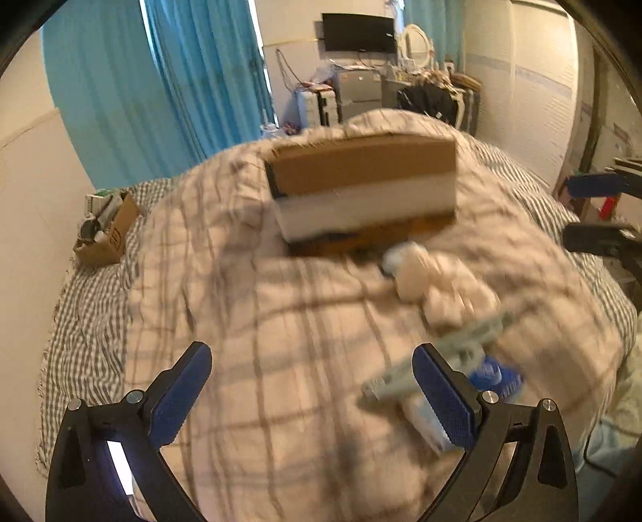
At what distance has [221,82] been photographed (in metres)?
1.68

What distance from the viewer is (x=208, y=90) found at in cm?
169.4

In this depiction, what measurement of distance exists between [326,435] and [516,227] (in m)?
0.30

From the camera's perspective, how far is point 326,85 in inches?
64.12

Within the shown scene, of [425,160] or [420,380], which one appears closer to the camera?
[420,380]

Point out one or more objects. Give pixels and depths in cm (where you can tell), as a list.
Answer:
- finer checked sheet (86, 321)
- blue-and-white packet (497, 375): 10.7 cm
- blue curtains (161, 80)
- plaid quilt (280, 341): 19.8 cm

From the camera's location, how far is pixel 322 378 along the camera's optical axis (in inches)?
6.94

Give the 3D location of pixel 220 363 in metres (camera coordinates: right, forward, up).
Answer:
(-0.083, 0.203, -0.081)

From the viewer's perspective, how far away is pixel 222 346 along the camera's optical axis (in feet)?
0.73

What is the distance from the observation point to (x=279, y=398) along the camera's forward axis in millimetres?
167

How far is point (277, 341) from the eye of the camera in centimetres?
19.9

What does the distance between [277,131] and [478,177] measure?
1.72m

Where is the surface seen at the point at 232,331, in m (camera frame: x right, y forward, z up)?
(-0.077, 0.228, -0.057)

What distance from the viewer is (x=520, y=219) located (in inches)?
9.83

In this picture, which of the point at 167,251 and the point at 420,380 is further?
the point at 167,251

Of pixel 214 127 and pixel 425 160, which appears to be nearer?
pixel 425 160

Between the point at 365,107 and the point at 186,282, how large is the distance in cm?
216.6

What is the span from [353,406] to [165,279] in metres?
0.38
